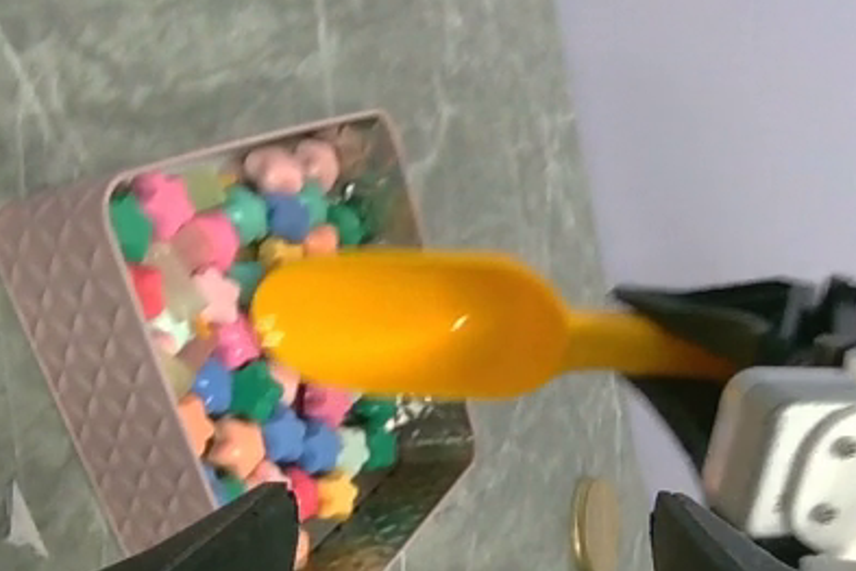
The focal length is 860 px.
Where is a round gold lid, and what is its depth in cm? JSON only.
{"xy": [593, 497], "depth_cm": 69.5}
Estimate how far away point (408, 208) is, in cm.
38.6
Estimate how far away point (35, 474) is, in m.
0.261
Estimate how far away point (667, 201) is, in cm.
78.9
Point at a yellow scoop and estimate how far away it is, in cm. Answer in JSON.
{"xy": [449, 325], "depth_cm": 32.9}
